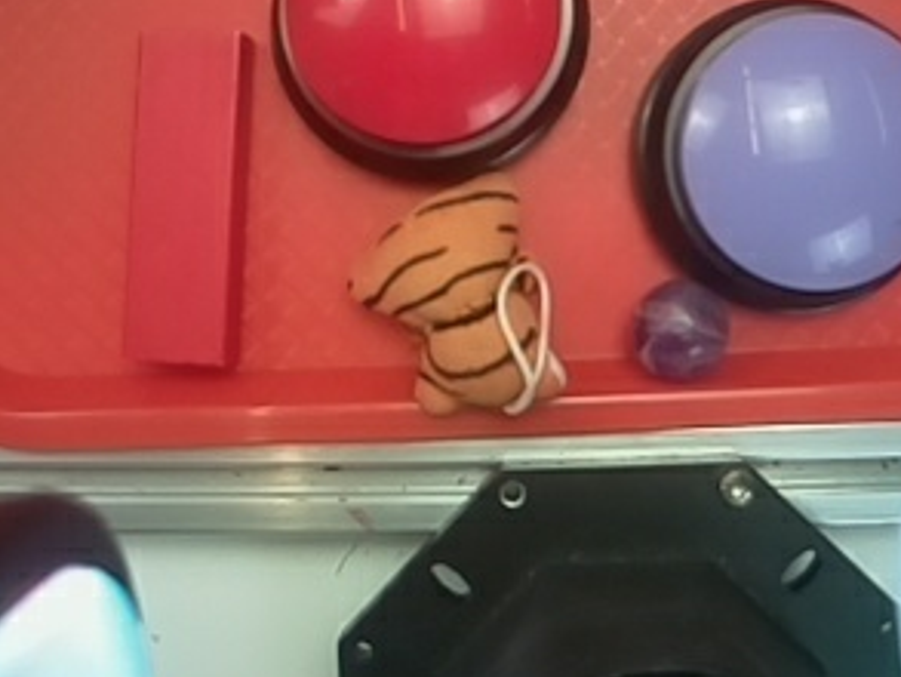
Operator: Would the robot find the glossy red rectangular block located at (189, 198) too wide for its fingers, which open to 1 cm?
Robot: yes
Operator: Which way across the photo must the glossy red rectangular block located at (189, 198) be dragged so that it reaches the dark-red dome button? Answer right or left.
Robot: right
